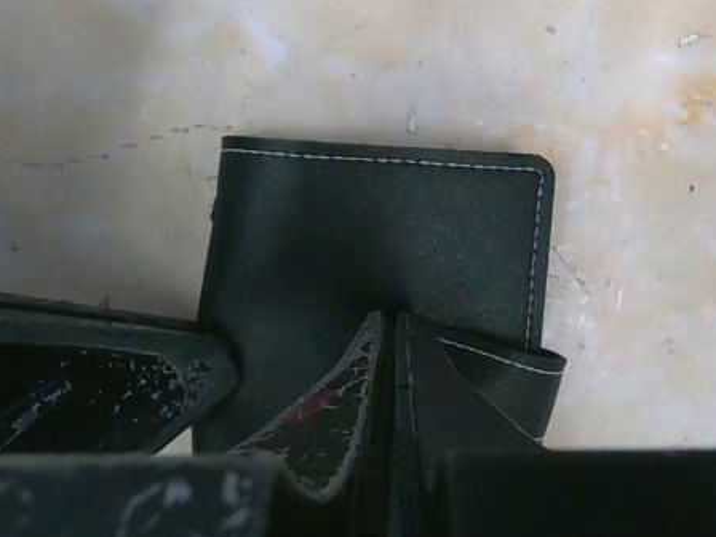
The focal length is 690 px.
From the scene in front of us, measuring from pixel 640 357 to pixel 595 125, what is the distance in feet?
0.20

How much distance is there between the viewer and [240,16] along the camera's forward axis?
0.16 m

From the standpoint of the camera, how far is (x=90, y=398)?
0.439ft

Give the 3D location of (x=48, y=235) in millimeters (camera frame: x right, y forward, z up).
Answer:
(-71, 166, 8)

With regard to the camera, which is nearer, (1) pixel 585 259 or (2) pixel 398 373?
(2) pixel 398 373

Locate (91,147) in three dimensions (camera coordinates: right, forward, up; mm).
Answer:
(-61, 163, 28)

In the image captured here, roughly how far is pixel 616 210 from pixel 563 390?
0.05 m

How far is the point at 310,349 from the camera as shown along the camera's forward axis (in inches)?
6.28

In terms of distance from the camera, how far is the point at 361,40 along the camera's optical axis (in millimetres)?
160

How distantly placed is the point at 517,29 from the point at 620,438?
106 mm

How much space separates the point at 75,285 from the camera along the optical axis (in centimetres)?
16.8

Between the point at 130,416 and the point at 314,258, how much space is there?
49 mm

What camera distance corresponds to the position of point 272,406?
6.41 inches

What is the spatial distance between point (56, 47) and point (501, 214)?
108 millimetres

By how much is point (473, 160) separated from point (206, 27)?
6.9cm

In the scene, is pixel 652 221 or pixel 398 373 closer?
pixel 398 373

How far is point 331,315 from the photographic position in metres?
0.16

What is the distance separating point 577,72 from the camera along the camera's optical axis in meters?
0.16

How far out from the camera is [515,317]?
0.16 m

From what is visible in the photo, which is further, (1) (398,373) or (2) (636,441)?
(2) (636,441)

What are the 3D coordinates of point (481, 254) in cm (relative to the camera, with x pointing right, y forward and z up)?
(2.8, 15.6, 0.3)
